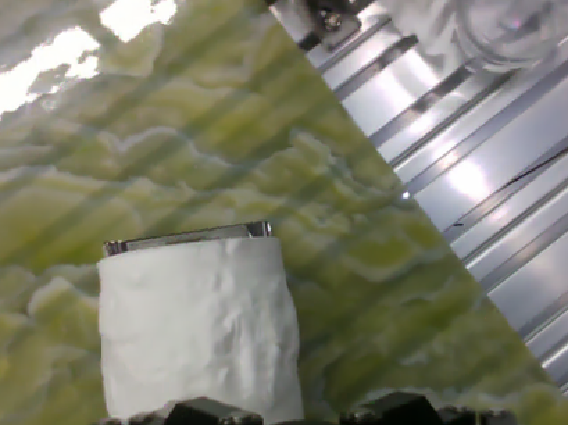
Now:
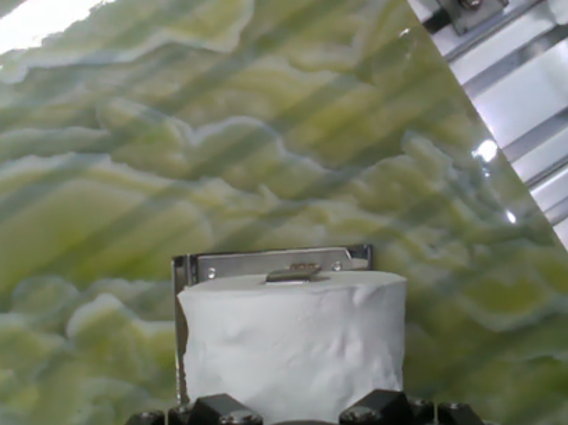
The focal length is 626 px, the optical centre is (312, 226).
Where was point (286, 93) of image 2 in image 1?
[194, 106]
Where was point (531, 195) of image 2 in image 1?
[394, 172]
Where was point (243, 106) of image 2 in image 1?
[160, 119]
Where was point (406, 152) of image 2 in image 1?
[293, 145]
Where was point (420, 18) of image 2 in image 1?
[295, 40]
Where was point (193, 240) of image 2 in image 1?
[126, 229]
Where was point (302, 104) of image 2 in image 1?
[207, 114]
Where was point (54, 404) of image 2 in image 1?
[21, 370]
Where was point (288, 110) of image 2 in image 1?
[196, 119]
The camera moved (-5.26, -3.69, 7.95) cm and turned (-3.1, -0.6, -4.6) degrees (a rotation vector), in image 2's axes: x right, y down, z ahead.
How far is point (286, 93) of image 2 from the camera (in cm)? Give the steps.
In image 1: (194, 106)
Lens distortion: small
Without the rotation = (194, 106) rotated by (3.1, 0.6, 4.6) degrees = (211, 62)
Shift in x = 211 - 286 = -75 px
Pixels from centre = 211 - 312 = -101 px
Depth = (focal length * move right - pixels from centre * move ahead) / shift = (626 * (-5.26) - (-101) * 7.95) / (-75) = (-3292.76 - (-802.95)) / (-75) = -2489.81 / (-75) = 33.2 cm
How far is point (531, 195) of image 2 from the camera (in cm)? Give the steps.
In image 1: (394, 172)
Lens distortion: small
Without the rotation = (394, 172) rotated by (3.1, 0.6, 4.6) degrees = (407, 145)
Shift in x = 407 - 531 = -124 px
Pixels from centre = 407 - 312 = 95 px
Depth = (focal length * move right - pixels from centre * move ahead) / shift = (626 * (-5.26) - 95 * 7.95) / (-124) = (-3292.76 - 755.25) / (-124) = -4048.01 / (-124) = 32.6 cm
